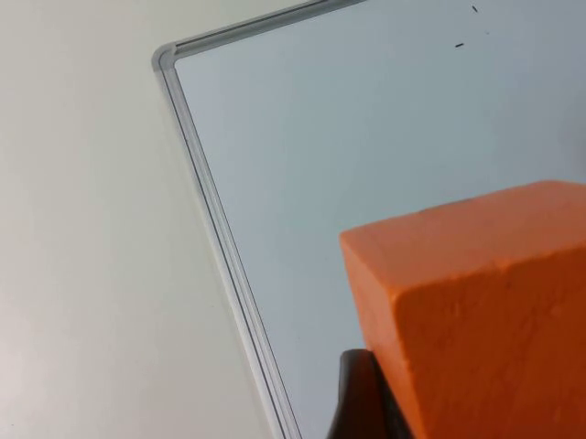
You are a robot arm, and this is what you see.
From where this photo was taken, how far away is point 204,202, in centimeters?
42.8 centimeters
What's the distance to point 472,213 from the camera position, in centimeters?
11.7 centimeters
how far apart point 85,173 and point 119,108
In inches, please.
2.5 inches
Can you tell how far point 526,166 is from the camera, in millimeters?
434 millimeters
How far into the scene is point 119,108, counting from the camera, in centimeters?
46.2 centimeters
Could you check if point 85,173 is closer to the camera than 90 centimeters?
yes
